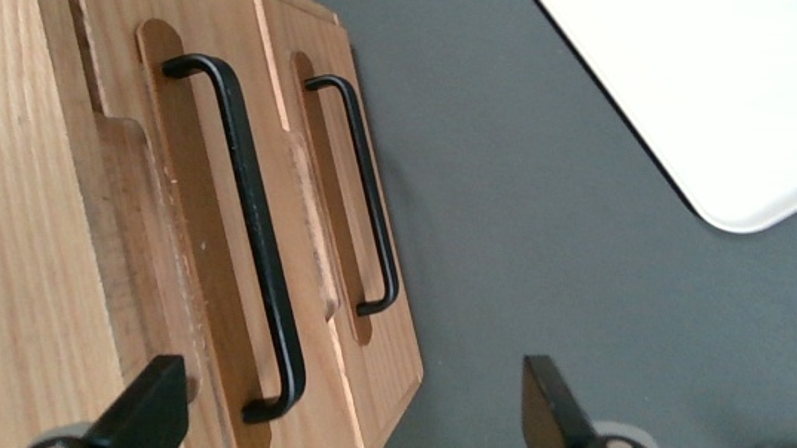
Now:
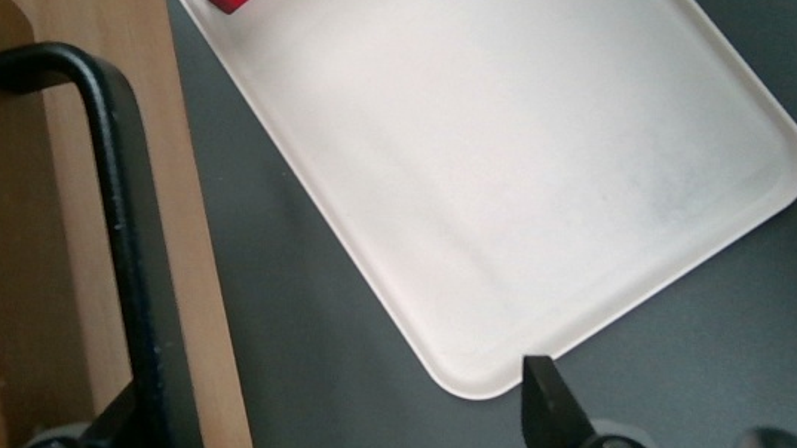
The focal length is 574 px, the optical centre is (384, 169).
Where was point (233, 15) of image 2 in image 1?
out of view
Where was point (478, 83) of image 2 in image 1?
out of view
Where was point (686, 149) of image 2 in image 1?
out of view
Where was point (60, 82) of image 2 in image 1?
moved
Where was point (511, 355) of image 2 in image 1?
[772, 195]
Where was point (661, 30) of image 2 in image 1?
out of view
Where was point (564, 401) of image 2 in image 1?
on the gripper
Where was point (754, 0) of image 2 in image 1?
out of view
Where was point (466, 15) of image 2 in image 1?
out of view
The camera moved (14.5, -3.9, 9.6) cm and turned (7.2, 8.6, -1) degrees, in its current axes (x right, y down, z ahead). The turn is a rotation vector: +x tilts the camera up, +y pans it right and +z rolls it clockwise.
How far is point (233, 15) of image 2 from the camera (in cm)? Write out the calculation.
In image 1: out of view, so can't triangulate
Depth ~ 40.8 cm
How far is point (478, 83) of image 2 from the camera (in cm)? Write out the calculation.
In image 1: out of view, so can't triangulate
Depth ~ 37.8 cm
